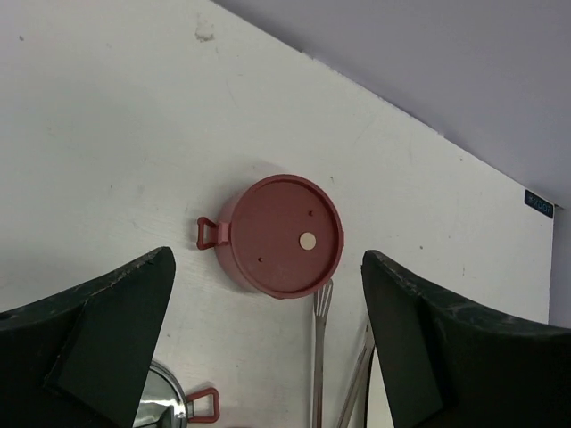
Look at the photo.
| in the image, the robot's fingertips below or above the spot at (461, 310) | above |
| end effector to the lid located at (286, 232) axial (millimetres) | 168 |
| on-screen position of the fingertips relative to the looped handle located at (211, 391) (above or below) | above |
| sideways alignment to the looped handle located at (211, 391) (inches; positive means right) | -3 |
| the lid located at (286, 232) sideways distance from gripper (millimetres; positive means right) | 14 |
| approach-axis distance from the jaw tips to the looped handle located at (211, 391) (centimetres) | 2 |
